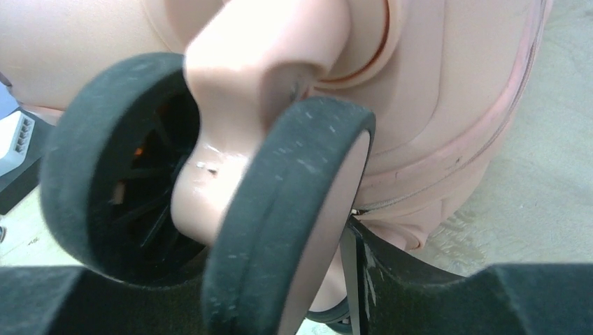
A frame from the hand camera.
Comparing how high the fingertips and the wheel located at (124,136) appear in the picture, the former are lower.
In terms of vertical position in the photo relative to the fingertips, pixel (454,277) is further down.
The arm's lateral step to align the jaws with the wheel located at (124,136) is 0.037 m left.
